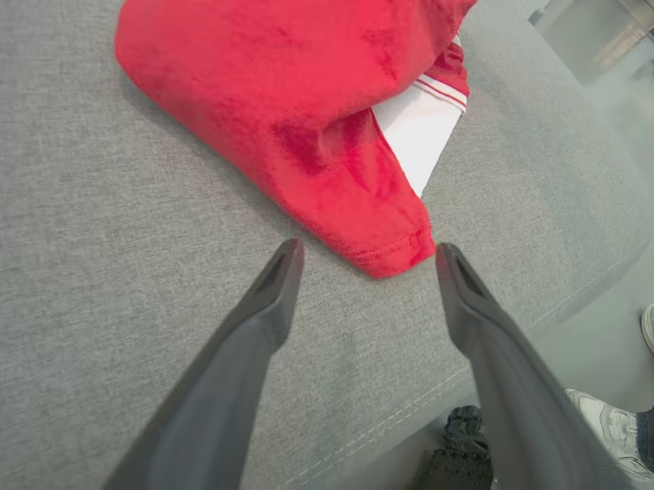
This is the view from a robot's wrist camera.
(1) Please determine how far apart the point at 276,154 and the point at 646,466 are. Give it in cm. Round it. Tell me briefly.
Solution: Roughly 83 cm in a straight line.
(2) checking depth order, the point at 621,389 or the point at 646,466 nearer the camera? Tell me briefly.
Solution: the point at 646,466
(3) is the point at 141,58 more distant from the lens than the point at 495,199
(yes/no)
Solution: no
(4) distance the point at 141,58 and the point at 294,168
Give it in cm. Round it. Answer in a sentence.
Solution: That's roughly 8 cm.
